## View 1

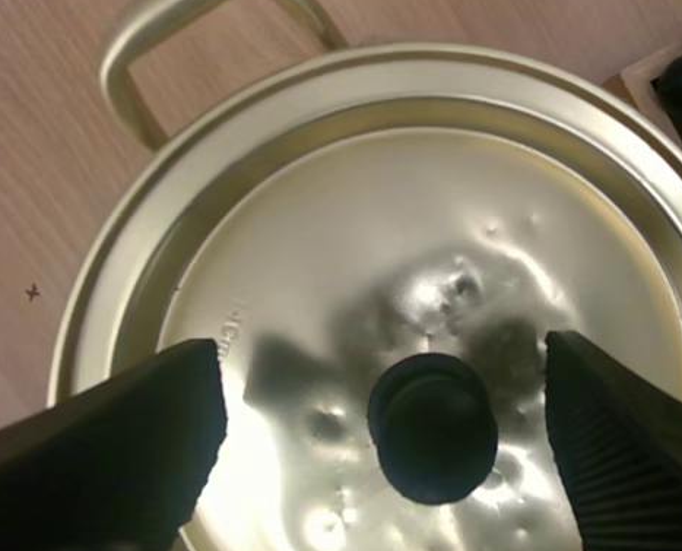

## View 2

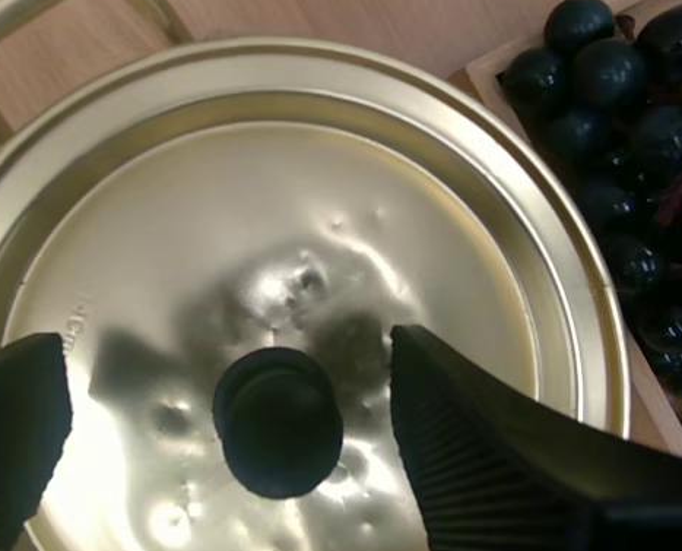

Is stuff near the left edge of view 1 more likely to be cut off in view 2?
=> Yes
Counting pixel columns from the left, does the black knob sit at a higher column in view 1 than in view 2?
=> Yes
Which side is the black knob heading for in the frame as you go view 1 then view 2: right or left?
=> Left
